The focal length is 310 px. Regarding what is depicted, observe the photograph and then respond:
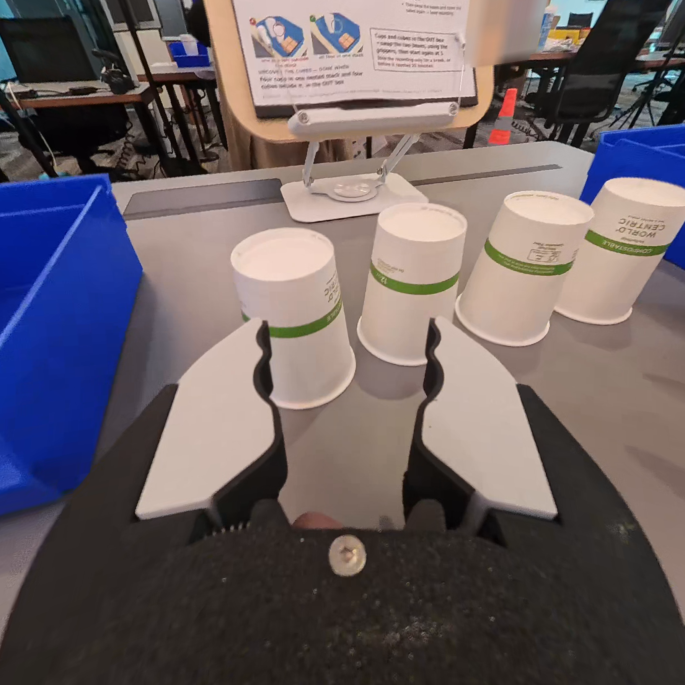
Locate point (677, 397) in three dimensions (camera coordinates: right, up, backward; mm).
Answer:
(263, -43, -233)

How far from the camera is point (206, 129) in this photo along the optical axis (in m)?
3.50

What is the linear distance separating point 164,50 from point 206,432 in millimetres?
3300

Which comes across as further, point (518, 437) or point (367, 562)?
point (518, 437)

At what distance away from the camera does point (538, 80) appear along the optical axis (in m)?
3.99

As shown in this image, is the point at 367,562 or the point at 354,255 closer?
the point at 367,562

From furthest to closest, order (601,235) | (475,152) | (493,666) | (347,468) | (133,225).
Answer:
(475,152) > (133,225) > (601,235) > (347,468) > (493,666)

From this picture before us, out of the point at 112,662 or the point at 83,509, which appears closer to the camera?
the point at 112,662

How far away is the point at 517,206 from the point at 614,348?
0.16 meters

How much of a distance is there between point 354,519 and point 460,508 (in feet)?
0.46

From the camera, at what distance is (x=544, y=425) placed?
7.5 centimetres

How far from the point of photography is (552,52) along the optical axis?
2.07 m

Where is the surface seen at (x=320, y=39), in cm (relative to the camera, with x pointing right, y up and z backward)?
(-2.4, 33.4, -34.1)

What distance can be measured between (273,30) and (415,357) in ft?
1.24

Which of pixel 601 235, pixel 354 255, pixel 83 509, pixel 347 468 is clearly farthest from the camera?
pixel 354 255

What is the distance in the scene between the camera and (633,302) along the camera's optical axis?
286mm

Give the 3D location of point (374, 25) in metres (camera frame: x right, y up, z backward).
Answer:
(0.037, 0.360, -0.348)

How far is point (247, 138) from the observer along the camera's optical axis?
1397 mm

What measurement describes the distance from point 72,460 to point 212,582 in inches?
8.15

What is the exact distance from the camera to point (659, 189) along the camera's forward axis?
0.805ft

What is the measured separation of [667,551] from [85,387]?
1.215ft

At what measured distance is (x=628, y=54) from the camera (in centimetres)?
206.4

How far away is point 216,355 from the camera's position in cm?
10.2
